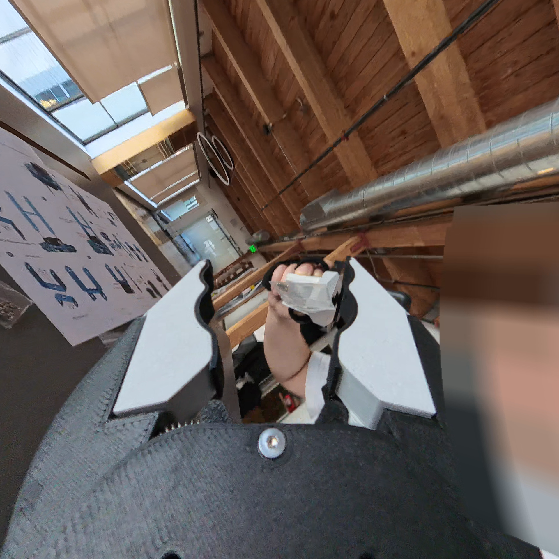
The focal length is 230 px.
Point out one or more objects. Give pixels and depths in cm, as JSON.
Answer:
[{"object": "printed instruction sheet", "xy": [60, 257], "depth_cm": 25.1}]

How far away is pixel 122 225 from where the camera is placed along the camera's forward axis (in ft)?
1.852

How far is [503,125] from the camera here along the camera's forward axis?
1.240 meters

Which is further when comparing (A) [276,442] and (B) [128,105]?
(B) [128,105]

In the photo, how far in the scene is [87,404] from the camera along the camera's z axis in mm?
61

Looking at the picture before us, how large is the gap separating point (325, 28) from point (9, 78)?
4284mm

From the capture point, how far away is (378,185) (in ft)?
7.187

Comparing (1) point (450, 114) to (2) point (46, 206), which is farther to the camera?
(1) point (450, 114)

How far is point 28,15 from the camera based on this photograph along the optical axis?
8.643ft

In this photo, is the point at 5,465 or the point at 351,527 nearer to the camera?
the point at 351,527

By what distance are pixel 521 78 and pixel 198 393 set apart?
2511 millimetres

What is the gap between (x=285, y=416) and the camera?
3987 millimetres

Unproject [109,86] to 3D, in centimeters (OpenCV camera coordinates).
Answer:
(-287.5, -326.2, 395.5)

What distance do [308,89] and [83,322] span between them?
3.285 meters

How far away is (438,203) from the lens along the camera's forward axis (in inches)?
85.70

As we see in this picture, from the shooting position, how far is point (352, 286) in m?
0.105

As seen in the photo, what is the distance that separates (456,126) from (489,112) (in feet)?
0.935

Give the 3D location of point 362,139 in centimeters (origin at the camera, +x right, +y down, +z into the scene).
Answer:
(100.1, -168.6, 281.6)
